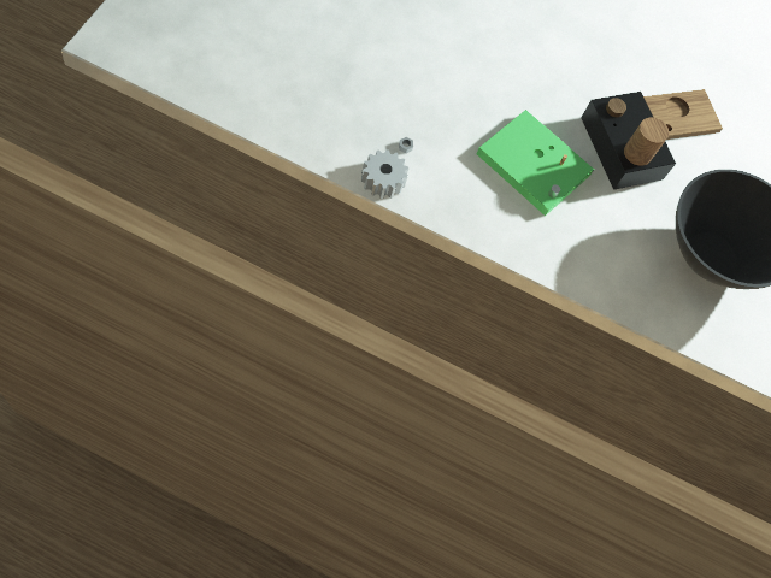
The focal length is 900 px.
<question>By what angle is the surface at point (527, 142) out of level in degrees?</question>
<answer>0</answer>
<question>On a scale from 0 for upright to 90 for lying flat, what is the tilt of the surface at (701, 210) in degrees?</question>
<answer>34</answer>
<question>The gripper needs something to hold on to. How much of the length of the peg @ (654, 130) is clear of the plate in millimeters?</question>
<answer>48</answer>
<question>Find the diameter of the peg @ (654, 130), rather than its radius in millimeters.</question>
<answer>35</answer>
